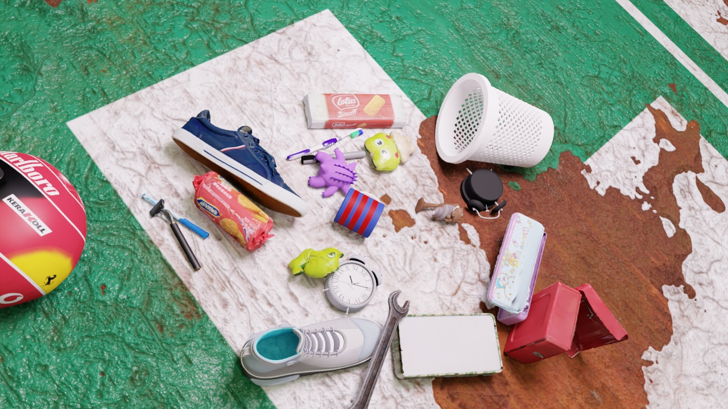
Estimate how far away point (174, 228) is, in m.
0.93
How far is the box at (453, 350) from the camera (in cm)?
97.4
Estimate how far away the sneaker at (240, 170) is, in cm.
100.0
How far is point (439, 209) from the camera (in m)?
1.08
